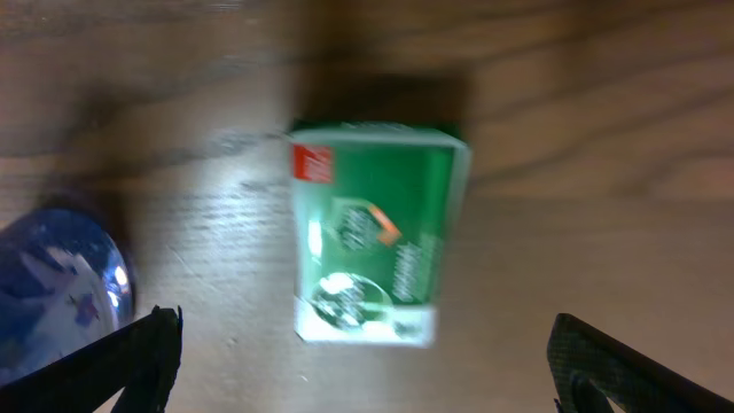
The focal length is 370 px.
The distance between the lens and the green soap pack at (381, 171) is 4in.
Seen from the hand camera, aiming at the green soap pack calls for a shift up.
